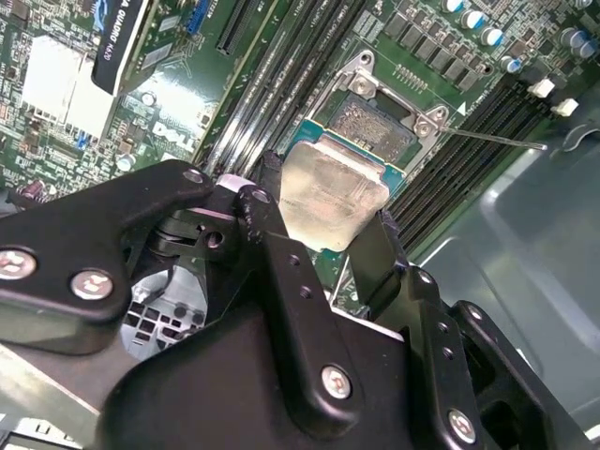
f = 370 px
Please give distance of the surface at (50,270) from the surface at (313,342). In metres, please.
0.045 m

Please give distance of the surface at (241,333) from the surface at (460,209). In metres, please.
0.224 m

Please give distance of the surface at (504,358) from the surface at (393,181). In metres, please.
0.073 m

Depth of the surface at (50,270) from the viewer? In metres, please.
0.058 m

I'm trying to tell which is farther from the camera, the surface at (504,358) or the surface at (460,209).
the surface at (460,209)

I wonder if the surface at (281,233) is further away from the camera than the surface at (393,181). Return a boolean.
false

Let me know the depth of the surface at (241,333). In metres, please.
0.070 m

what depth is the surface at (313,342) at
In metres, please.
0.067 m

